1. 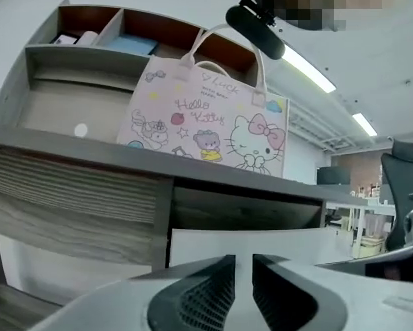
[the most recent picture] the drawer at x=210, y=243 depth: 11 cm
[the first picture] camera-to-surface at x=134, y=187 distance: 12 cm
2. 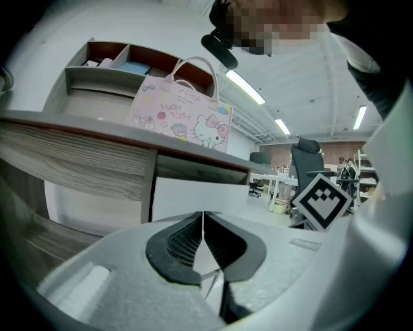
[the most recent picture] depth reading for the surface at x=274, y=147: 465 cm
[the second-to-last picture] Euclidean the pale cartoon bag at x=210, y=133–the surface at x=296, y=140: 484 cm
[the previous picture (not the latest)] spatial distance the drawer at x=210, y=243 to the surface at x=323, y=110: 420 cm
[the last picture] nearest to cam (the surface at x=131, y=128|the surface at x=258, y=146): the surface at x=131, y=128
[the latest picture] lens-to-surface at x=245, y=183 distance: 24 cm
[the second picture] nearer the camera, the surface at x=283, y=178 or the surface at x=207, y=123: the surface at x=207, y=123
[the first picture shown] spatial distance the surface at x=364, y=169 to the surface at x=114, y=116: 586 cm
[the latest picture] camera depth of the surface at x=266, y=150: 503 cm
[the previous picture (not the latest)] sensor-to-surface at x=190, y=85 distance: 32 cm
